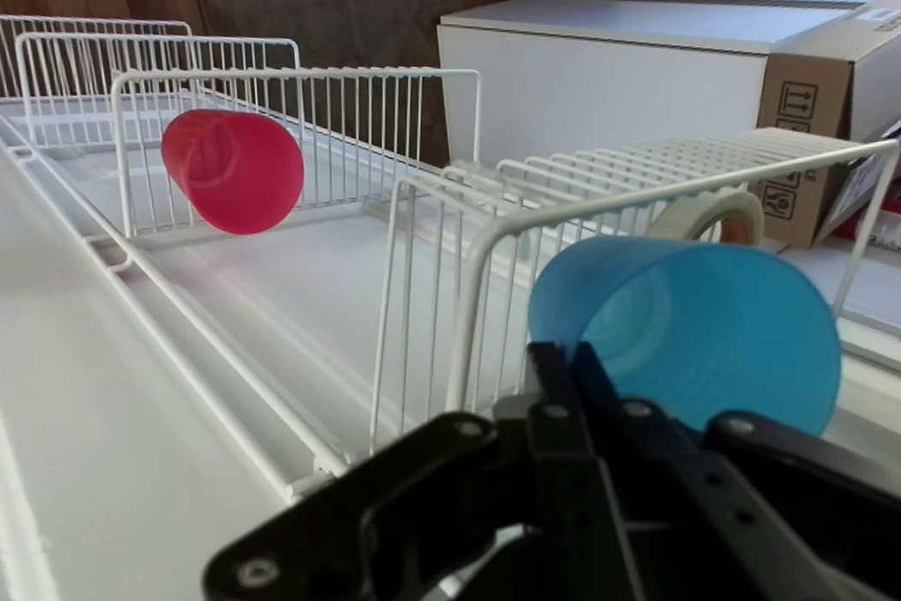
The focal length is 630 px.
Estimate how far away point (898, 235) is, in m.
1.139
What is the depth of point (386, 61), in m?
1.395
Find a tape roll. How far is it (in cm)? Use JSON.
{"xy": [730, 206], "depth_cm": 31.2}
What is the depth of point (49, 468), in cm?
26.5
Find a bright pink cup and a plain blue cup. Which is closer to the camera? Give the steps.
Bright pink cup: at (229, 152), depth ≈ 41.6 cm
Plain blue cup: at (704, 321), depth ≈ 19.7 cm
Comparison: 19.7 < 41.6
Closer to the camera: plain blue cup
